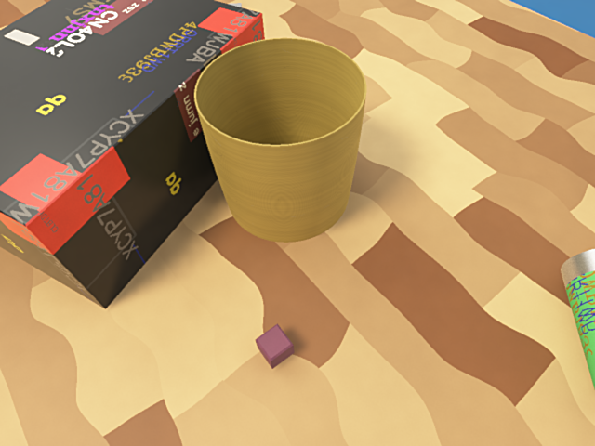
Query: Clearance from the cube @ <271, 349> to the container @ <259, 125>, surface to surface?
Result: 2.9 inches.
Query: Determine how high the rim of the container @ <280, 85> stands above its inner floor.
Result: 4.2 inches.
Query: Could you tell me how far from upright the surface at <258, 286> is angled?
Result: 90 degrees.
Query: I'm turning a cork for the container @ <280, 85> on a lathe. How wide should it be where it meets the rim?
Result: 4.4 inches.
